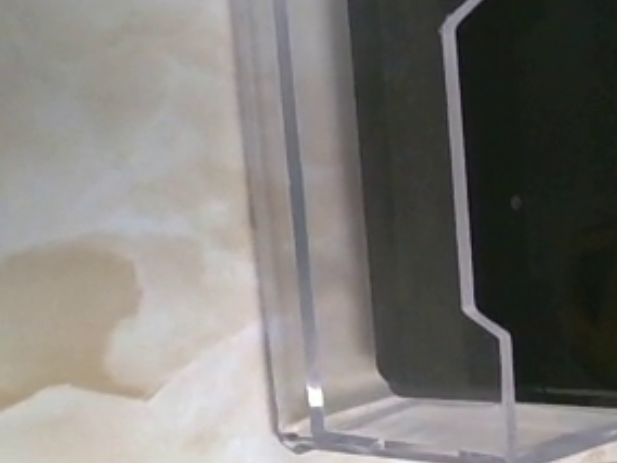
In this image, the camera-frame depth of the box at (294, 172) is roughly seven inches.
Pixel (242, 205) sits six inches from the camera.
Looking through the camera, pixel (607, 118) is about six inches away.
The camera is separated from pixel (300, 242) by seven inches.
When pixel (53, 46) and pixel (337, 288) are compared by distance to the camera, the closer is pixel (53, 46).
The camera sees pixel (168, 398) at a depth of six inches.
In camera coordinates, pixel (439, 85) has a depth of six inches.
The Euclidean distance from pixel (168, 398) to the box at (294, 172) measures two inches.
